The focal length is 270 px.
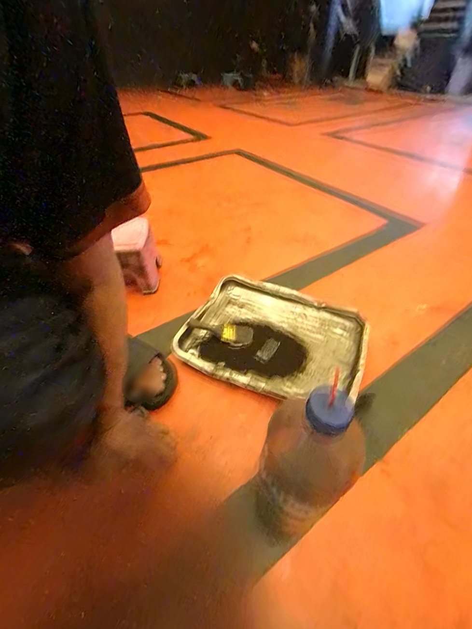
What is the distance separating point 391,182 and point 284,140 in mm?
906

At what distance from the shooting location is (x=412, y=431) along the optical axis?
0.473 meters

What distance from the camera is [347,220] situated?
1054 millimetres

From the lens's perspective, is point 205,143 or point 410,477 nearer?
point 410,477

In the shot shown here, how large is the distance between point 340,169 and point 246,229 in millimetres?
1381

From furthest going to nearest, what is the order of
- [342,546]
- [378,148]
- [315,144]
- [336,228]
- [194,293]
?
[315,144]
[378,148]
[336,228]
[194,293]
[342,546]

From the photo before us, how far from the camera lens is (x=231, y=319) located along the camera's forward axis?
0.684 metres

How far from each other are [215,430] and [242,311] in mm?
306

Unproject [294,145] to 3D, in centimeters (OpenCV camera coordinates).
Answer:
(45.2, -131.1, 208.5)

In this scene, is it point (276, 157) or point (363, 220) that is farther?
point (276, 157)

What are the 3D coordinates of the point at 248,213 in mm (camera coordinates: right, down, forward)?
(54, -430, 1140)

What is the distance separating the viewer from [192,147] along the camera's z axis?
2001mm

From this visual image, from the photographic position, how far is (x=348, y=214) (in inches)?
43.49

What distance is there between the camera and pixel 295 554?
1.260 feet

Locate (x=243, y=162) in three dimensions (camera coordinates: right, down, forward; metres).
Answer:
(0.047, -0.905, 1.594)

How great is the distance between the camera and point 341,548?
38.8cm

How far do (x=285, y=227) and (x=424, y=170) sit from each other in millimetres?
1205

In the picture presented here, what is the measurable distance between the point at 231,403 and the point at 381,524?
0.295 m

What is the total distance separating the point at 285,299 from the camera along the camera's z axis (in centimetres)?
70.0

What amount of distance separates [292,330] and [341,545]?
40.0 centimetres

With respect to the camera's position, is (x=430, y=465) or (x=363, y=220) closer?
(x=430, y=465)

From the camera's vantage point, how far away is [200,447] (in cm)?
47.0

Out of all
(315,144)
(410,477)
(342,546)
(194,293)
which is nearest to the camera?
(342,546)
